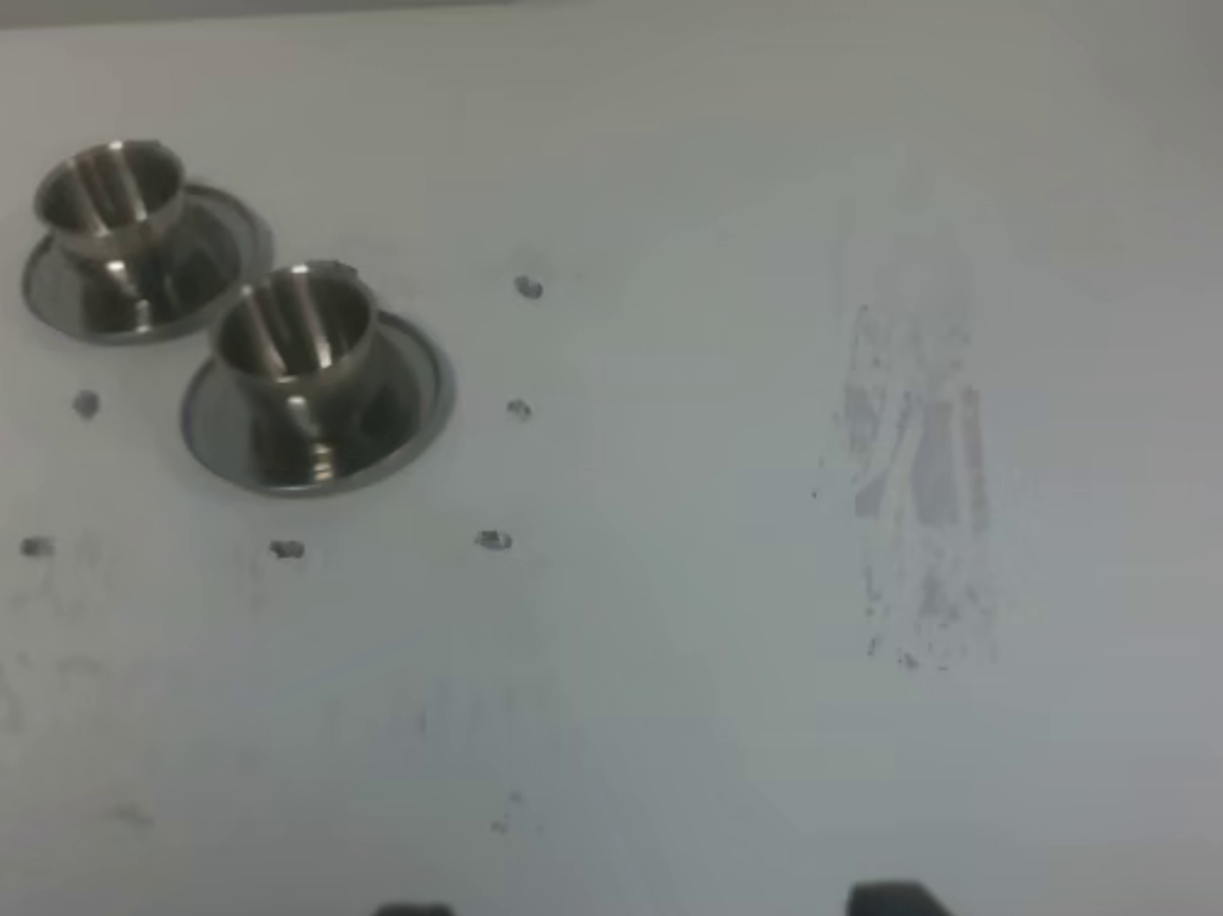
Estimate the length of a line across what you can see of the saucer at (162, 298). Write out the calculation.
Physical size ≈ 9.7 cm
Edges: (35, 315), (267, 231)
Apparent size = √((267 - 35)² + (315 - 231)²) = 247 px
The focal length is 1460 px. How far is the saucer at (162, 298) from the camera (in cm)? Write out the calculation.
Distance from the camera = focal length · physical size / apparent size = 1460 · 9.7 / 247 = 57.3 cm
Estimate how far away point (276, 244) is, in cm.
60.5
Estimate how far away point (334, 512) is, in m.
0.504
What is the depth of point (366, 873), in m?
0.412
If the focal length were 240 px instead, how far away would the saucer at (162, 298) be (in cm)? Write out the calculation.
Distance from the camera = focal length · physical size / apparent size = 240 · 9.7 / 247 = 9.4 cm
